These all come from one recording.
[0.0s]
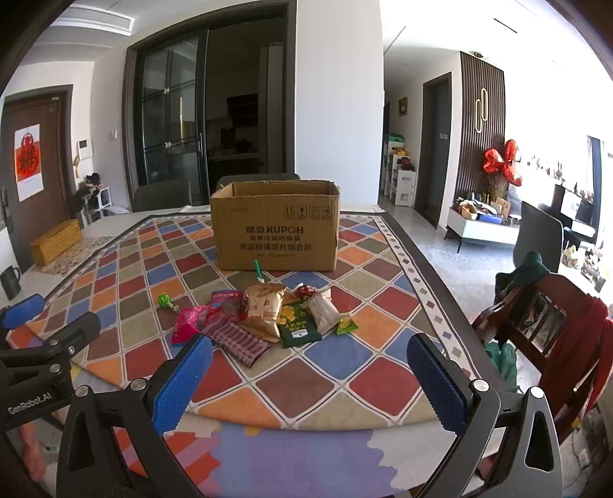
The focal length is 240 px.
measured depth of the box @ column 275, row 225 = 15.9 in
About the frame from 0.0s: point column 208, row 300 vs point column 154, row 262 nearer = point column 208, row 300
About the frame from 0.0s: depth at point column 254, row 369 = 10.2 in
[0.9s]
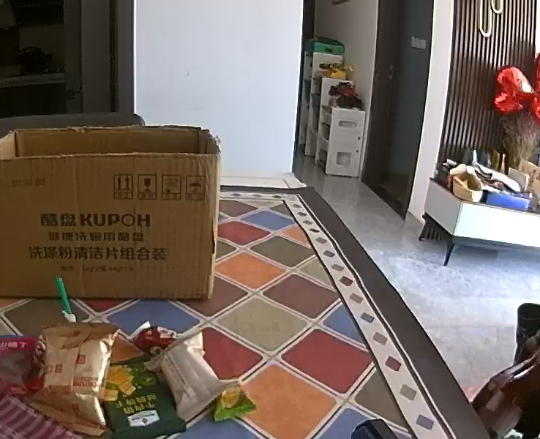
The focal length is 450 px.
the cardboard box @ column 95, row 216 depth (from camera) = 15.1 in
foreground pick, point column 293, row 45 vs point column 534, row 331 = point column 534, row 331
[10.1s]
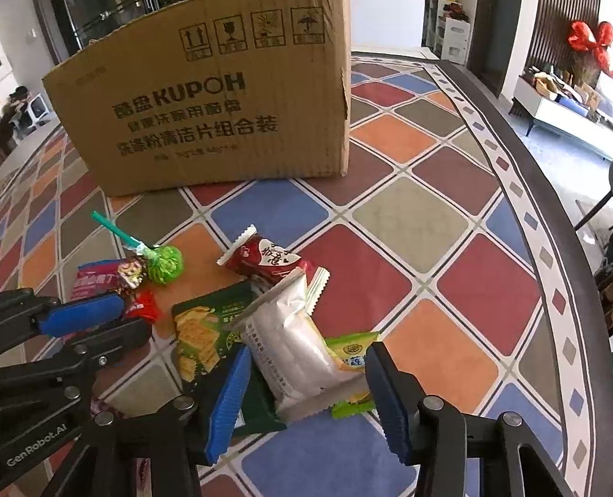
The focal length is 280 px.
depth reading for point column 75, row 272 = 7.4 in
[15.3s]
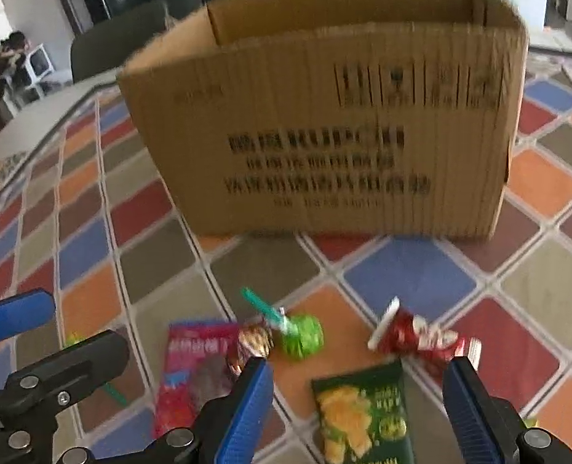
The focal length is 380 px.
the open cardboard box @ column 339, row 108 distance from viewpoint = 7.3 in
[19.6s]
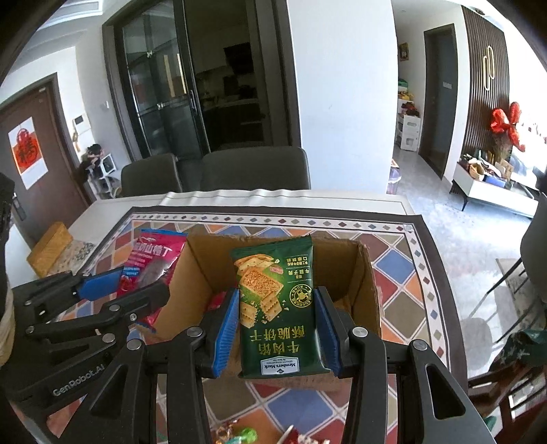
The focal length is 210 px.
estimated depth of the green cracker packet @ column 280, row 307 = 4.3 in
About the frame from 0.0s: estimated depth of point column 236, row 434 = 7.2 in
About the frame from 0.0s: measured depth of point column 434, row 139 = 111.8 in
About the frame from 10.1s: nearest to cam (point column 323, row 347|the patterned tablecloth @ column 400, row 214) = point column 323, row 347
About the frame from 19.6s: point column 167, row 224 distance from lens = 21.9 in
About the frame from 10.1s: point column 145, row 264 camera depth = 6.8 in
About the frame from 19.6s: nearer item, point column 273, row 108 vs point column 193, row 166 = point column 273, row 108
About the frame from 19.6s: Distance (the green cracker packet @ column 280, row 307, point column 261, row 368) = 1.4 in
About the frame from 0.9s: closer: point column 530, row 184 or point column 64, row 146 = point column 64, row 146
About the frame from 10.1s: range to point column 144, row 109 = 6.1 in
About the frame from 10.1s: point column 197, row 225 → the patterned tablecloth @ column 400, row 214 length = 5.9 in
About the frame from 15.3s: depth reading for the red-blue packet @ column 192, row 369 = 8.5 in
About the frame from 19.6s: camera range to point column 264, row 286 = 4.5 in
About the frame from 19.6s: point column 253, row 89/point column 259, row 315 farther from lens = point column 253, row 89
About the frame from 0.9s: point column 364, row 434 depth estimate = 3.9 in
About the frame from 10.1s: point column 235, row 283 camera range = 6.6 in
